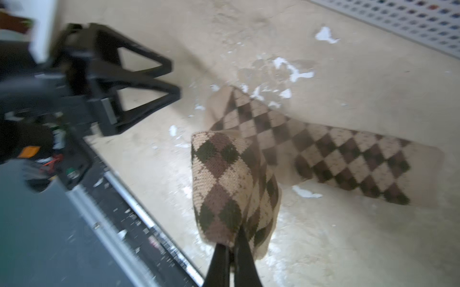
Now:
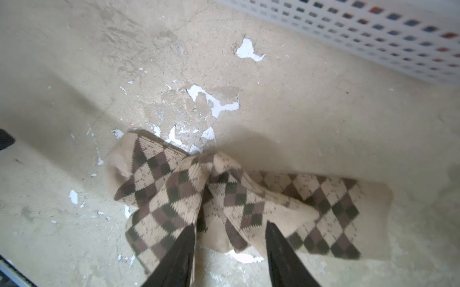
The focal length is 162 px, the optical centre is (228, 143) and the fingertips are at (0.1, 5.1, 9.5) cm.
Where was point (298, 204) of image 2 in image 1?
[357, 154]
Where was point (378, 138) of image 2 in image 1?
[433, 108]
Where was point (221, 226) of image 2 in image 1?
[290, 163]
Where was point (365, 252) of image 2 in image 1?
[414, 200]
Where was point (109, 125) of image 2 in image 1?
[209, 81]
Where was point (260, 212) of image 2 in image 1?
[323, 157]
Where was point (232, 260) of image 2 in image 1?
[294, 193]
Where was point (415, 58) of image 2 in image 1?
out of view
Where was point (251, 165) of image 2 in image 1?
[318, 120]
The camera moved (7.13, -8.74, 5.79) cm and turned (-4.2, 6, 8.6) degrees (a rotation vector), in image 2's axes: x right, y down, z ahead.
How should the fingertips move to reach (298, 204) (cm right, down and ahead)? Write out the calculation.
Match in image 1: (357, 154)
Lens distortion: small
With the camera's turn undone = (357, 154) rotated by (4.2, -6, -8.6) degrees = (331, 125)
Parallax in y = 125 - 204 = -79 px
Pixels from centre = 125 - 143 = -18 px
Depth = (focal length × move down - pixels from centre × move ahead) / parallax = (162 × (-8.74) - (-18) × 5.79) / (-79) = (-1415.88 - (-104.22)) / (-79) = -1311.66 / (-79) = 16.6 cm
Right of the camera ≈ 7.2 cm
Down from the camera ≈ 5.9 cm
From the fingertips = (right, down, depth) - fingertips = (7.2, 5.9, 16.6) - (0.1, 5.1, 9.5) = (7.1, 0.8, 7.1) cm
Would closing now pinch that exact spot? no
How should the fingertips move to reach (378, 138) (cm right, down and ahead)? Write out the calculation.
Match in image 1: (433, 108)
Lens distortion: small
With the camera's turn undone = (433, 108) rotated by (4.2, -6, -8.6) degrees = (391, 73)
Parallax in y = 73 - 138 = -65 px
Pixels from centre = 73 - 143 = -70 px
Depth = (focal length × move down - pixels from centre × move ahead) / parallax = (162 × (-8.74) - (-70) × 5.79) / (-65) = (-1415.88 - (-405.3)) / (-65) = -1010.58 / (-65) = 15.5 cm
Right of the camera = (x - centre x) × depth / focal length = (378 - 228) × 15.5 / 162 = 14.4 cm
Down from the camera = (y - centre y) × depth / focal length = (138 - 143) × 15.5 / 162 = -0.5 cm
From the fingertips = (right, down, depth) - fingertips = (14.4, -0.5, 15.5) - (0.1, 5.1, 9.5) = (14.3, -5.6, 6.0) cm
Would closing now pinch that exact spot? no
